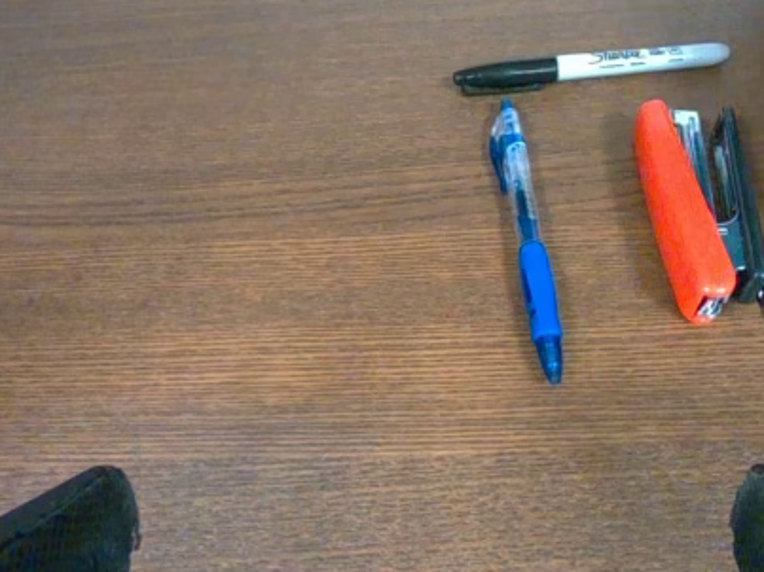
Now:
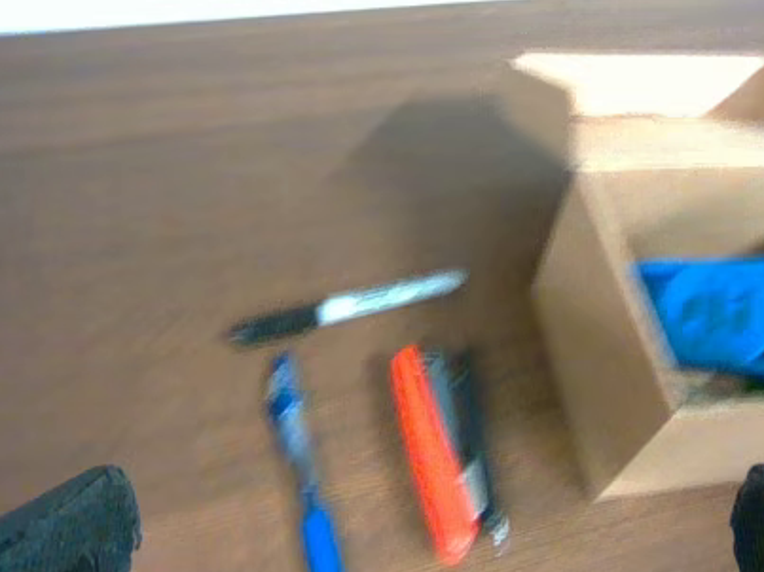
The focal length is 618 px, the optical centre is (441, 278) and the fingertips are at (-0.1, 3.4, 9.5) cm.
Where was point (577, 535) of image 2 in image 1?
out of view
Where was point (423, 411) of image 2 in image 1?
[671, 158]
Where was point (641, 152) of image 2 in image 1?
out of view
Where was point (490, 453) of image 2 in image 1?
[756, 219]
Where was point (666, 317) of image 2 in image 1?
out of view
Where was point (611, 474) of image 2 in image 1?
out of view
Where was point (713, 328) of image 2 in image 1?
out of view
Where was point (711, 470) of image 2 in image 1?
out of view
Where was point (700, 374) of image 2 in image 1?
out of view
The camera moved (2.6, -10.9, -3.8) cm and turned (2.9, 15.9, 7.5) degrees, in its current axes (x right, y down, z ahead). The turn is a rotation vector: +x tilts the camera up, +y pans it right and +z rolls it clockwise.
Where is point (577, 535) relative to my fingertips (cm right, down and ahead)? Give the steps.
Match in image 1: out of view, so can't triangulate
Depth ≈ 29.3 cm
Right of the camera = (x − centre x) × depth ÷ focal length = (577 − 441) × 29.3 ÷ 618 = 6.4 cm
Down from the camera = (y − centre y) × depth ÷ focal length = (535 − 278) × 29.3 ÷ 618 = 12.2 cm
From the fingertips = (right, down, depth) − fingertips = (6.4, 12.2, 29.3) − (-0.1, 3.4, 9.5) = (6.5, 8.8, 19.8) cm
Between the fingers? no
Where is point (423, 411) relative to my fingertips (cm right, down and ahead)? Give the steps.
Match in image 1: (671, 158)
Lens distortion: small
Corrected for the turn = (671, 158) rotated by (-2.9, -15.9, -7.5) degrees = (475, 180)
Shift in y = 180 − 411 = -231 px
Pixels from centre = 180 − 278 = -98 px
Depth = (focal length × move down − pixels from centre × move ahead) ÷ shift = (618 × (-10.9) − (-98) × (-3.8)) ÷ (-231) = (-6736.2 − 372.4) ÷ (-231) = -7108.6 ÷ (-231) = 30.8 cm
Right of the camera = (x − centre x) × depth ÷ focal length = (423 − 441) × 30.8 ÷ 618 = -0.9 cm
Down from the camera = (y − centre y) × depth ÷ focal length = (411 − 278) × 30.8 ÷ 618 = 6.6 cm
From the fingertips = (right, down, depth) − fingertips = (-0.9, 6.6, 30.8) − (-0.1, 3.4, 9.5) = (-0.8, 3.2, 21.3) cm
Between the fingers? no
